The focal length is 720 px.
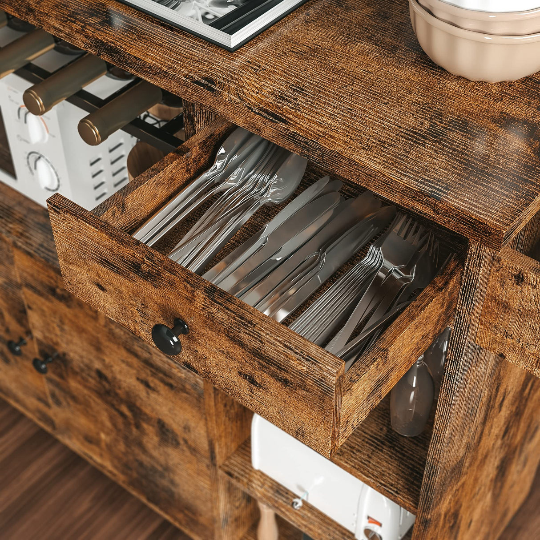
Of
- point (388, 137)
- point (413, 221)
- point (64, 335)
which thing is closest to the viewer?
point (388, 137)

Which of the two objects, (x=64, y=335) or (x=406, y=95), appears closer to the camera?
(x=406, y=95)

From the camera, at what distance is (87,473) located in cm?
140

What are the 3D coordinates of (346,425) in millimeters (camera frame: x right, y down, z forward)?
(62, 126, 586)

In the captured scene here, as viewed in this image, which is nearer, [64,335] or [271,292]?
[271,292]

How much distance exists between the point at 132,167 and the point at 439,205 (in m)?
0.55

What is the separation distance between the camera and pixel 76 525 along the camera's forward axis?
132 cm

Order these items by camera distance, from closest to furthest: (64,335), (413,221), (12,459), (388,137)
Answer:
(388,137)
(413,221)
(64,335)
(12,459)

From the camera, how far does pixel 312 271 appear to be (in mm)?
724

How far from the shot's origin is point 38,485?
1379 millimetres

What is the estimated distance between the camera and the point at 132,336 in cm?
99

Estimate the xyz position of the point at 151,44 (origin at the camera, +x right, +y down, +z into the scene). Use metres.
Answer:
(-0.12, -0.22, 0.71)

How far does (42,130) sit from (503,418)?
0.72 meters

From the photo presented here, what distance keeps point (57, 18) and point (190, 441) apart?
598 mm

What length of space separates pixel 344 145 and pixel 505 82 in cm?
18

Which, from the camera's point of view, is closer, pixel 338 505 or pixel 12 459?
pixel 338 505

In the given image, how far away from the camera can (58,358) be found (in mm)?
1183

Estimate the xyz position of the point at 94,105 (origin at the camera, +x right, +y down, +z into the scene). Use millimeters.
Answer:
(-211, -198, 868)

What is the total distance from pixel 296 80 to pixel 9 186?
66 centimetres

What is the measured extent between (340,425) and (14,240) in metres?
0.69

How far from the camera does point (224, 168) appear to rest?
79 centimetres

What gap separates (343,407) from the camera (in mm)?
563

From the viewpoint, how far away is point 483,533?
1142 mm
